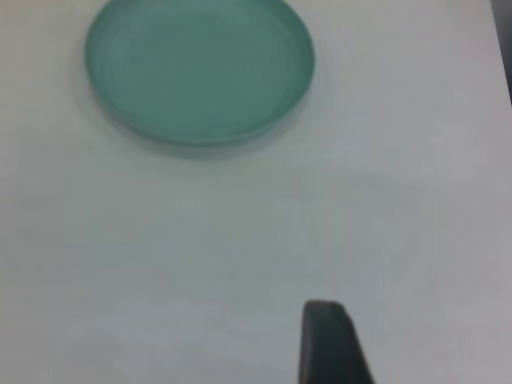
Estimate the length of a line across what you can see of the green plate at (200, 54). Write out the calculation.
Real size ≈ 20.0 cm
Edges: (85, 59), (314, 59)
Apparent size = 314 - 85 = 229 px
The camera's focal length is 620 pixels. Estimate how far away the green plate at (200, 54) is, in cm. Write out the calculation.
Distance from the camera = focal length * real size / apparent size = 620 * 20.0 / 229 = 54.1 cm
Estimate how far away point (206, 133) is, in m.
0.52
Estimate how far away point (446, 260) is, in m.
0.47
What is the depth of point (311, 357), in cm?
10.3
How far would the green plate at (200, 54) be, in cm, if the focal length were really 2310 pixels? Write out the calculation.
Distance from the camera = focal length * real size / apparent size = 2310 * 20.0 / 229 = 201.7 cm
